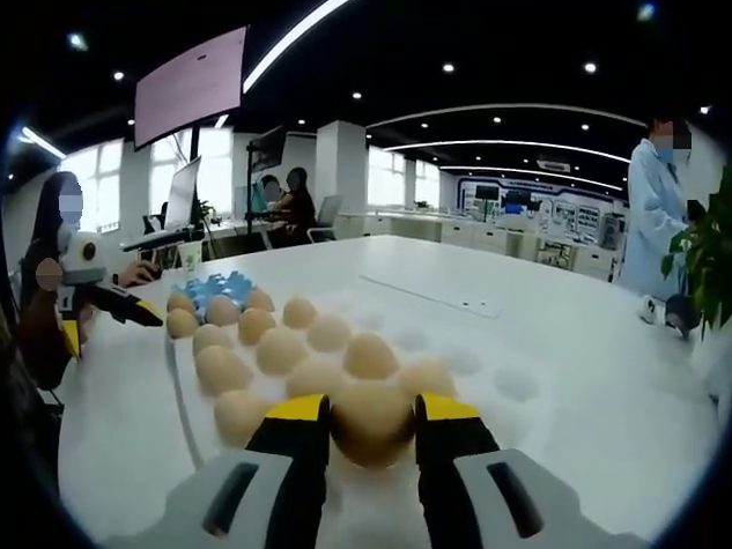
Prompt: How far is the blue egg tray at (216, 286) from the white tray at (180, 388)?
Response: The blue egg tray at (216, 286) and the white tray at (180, 388) are 0.242 m apart.

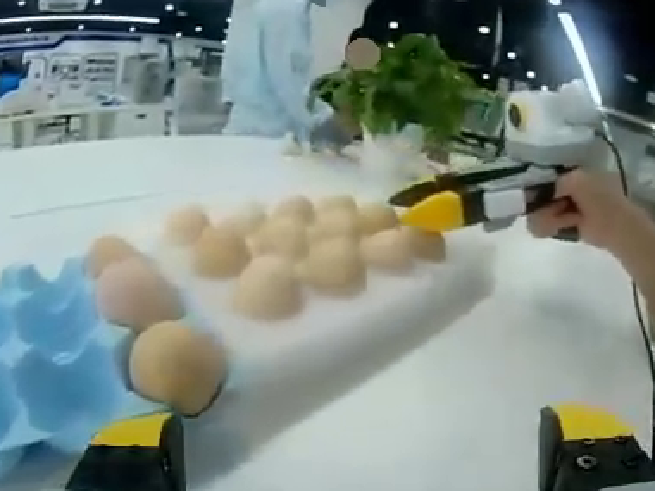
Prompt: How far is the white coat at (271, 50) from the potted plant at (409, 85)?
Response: The white coat at (271, 50) and the potted plant at (409, 85) are 0.617 m apart.

